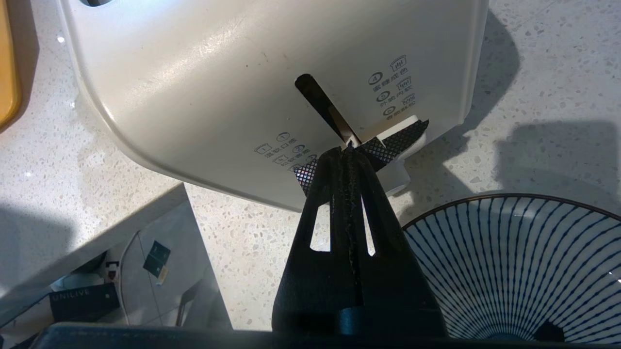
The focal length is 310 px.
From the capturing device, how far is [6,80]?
35.9 centimetres

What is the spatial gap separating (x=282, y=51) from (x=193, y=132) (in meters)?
0.03

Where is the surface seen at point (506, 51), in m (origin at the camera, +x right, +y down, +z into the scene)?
(0.128, -0.082, 0.205)

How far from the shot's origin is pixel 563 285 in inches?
6.69

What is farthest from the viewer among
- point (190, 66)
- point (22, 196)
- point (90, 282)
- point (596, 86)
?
point (90, 282)

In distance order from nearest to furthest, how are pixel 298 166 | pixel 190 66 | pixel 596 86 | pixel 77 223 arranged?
pixel 190 66 < pixel 298 166 < pixel 596 86 < pixel 77 223

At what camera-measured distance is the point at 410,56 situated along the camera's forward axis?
97 millimetres

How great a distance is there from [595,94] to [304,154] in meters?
0.19

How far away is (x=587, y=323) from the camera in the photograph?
166mm

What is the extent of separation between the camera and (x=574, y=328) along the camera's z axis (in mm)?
168

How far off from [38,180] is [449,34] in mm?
435

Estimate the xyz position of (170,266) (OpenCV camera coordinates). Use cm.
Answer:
(-59.2, 37.8, 128.5)

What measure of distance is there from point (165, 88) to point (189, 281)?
4.307ft

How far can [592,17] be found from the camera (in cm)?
19.2

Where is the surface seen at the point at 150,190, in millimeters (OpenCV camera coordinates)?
(-153, 14, 291)

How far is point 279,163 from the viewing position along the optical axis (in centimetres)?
12.0

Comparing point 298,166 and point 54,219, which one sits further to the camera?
point 54,219

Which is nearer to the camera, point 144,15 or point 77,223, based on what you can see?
point 144,15

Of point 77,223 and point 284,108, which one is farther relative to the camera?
point 77,223

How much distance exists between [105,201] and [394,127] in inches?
11.93

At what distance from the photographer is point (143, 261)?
1348mm

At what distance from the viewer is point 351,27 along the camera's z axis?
7.8 cm

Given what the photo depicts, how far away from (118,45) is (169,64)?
0.02 metres
